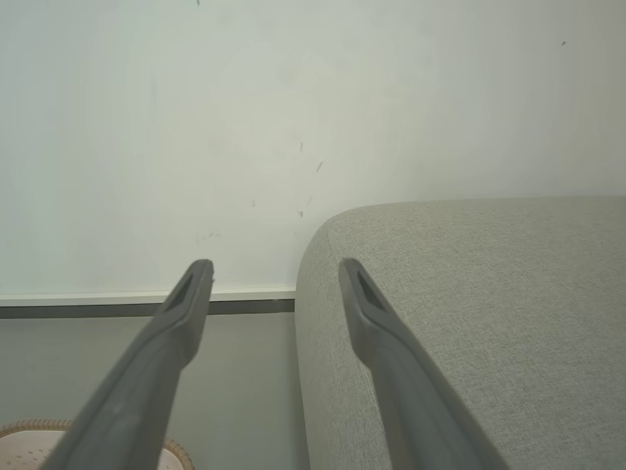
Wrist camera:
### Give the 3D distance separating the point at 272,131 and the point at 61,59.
342 millimeters.

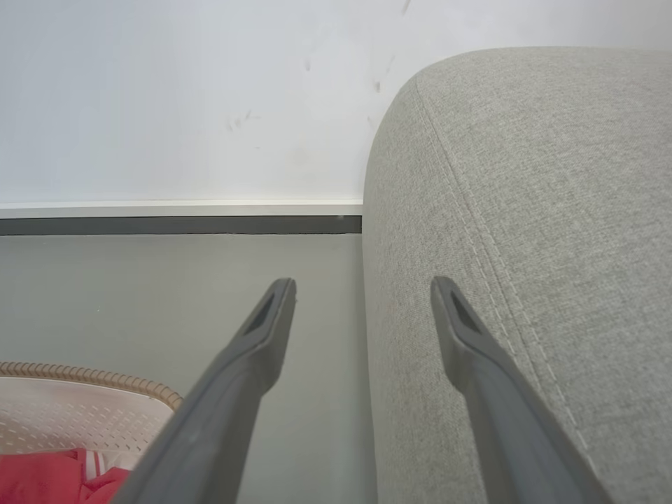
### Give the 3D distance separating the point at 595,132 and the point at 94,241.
729 millimeters.

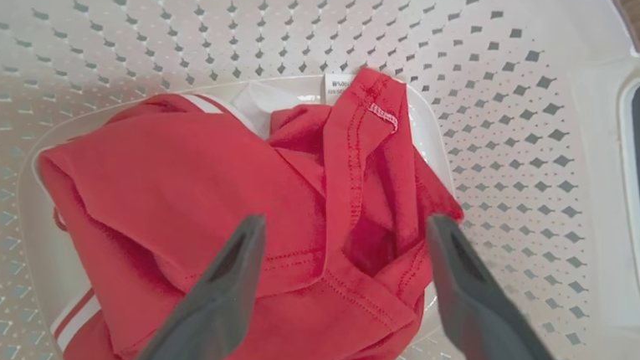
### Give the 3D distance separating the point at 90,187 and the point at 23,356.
100 millimeters.

